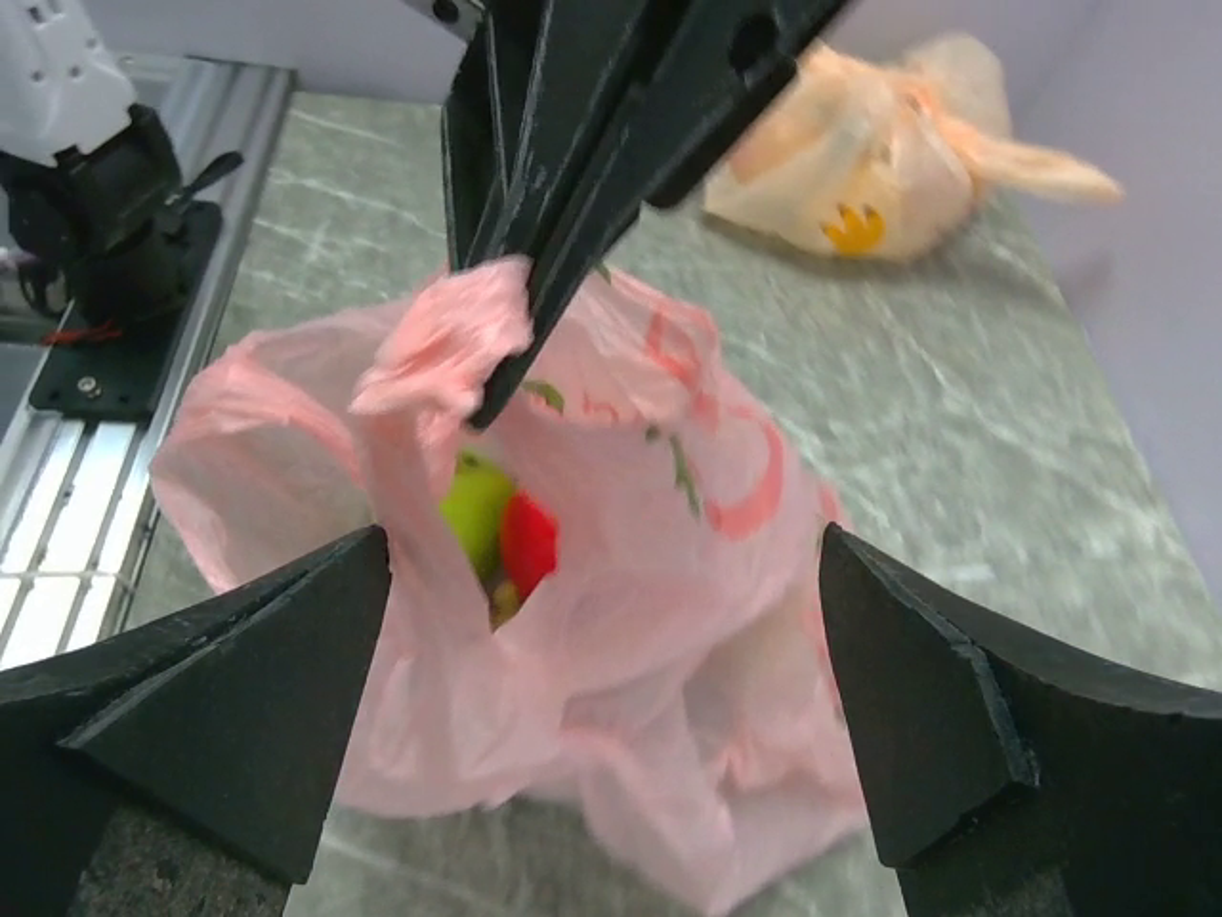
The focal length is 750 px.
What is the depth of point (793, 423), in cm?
55.5
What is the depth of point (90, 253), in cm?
43.2
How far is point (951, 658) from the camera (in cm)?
8.8
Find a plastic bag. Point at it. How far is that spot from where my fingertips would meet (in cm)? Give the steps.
Where the fingertips would meet: pixel (599, 548), depth: about 14.9 cm
Plastic bag: pixel (871, 161), depth: about 58.7 cm
Forward = object depth - fingertip depth = 58.7 - 14.9 = 43.8 cm
Right of the fingertips: about 19.8 cm
Down from the fingertips: about -24.9 cm
Straight-line distance = sqrt(forward^2 + right^2 + down^2) = sqrt(43.8^2 + 19.8^2 + (-24.9)^2) = 54.1 cm
